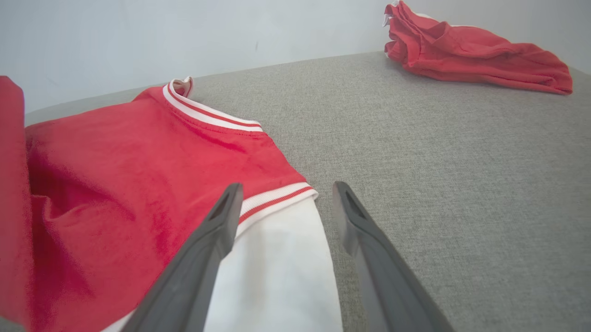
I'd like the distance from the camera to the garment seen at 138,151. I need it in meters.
0.188m
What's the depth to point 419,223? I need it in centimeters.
13.3cm
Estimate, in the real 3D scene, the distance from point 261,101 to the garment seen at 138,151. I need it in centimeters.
13.5cm
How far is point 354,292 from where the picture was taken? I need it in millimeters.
115mm
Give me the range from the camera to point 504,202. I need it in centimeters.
13.3cm
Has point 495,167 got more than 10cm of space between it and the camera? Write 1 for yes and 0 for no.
1
